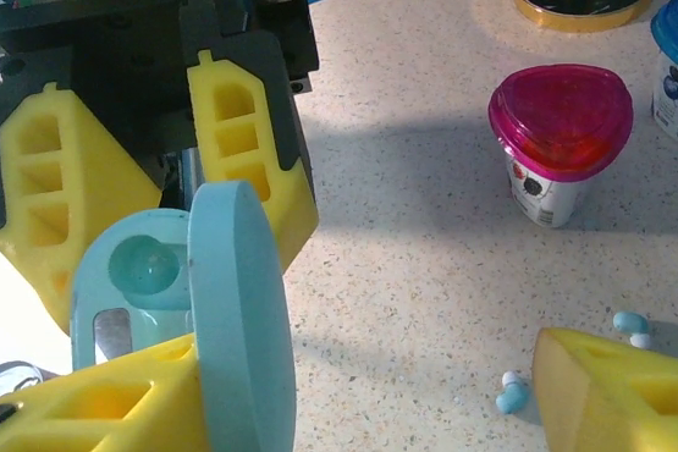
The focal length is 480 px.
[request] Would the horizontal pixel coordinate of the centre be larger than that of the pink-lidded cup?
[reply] No
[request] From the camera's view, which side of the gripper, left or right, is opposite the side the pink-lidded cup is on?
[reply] Left
